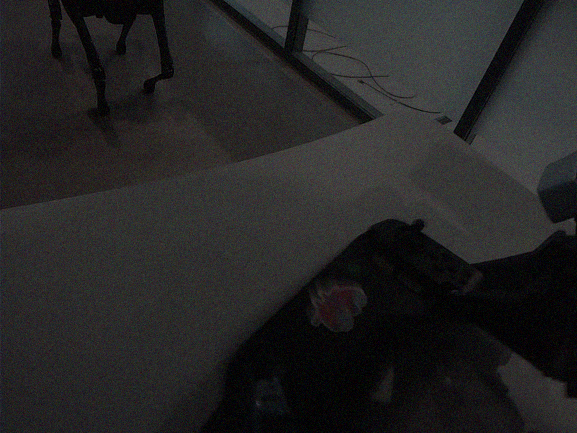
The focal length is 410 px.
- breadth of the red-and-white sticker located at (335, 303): 4.3 cm
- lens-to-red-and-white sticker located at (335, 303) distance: 31.3 cm
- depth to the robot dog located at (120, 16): 140.1 cm
